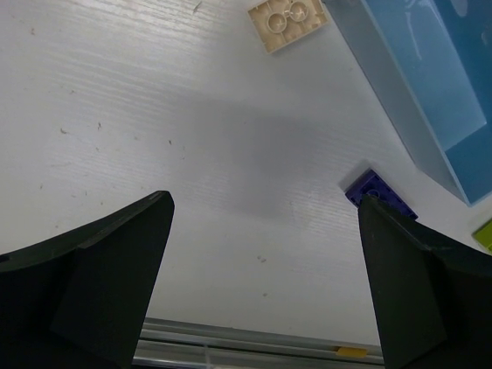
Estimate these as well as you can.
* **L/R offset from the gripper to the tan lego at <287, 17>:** right: 13 mm
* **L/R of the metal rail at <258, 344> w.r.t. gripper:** left
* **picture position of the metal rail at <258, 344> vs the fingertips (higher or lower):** lower
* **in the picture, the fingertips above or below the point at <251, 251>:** above
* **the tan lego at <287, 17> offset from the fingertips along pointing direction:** 134 mm
